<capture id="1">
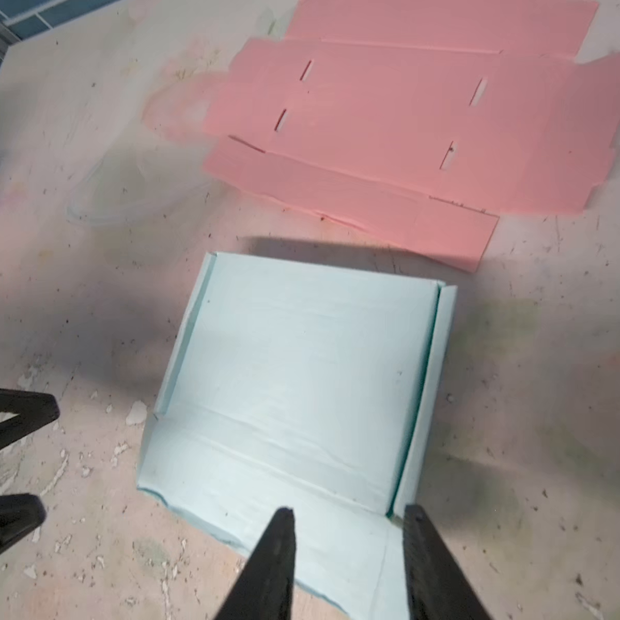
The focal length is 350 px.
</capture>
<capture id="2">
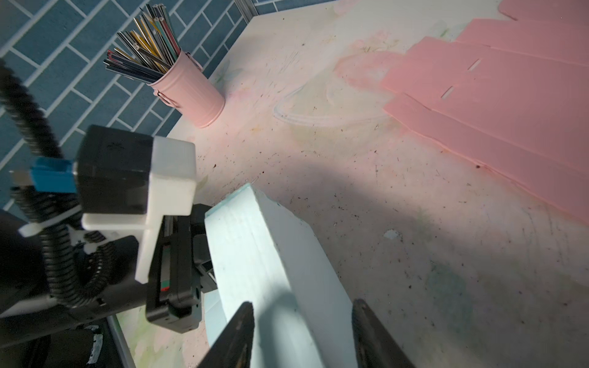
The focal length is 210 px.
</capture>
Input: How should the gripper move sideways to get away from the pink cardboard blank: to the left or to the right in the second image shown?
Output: left
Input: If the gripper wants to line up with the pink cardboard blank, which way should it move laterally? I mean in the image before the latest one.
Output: right
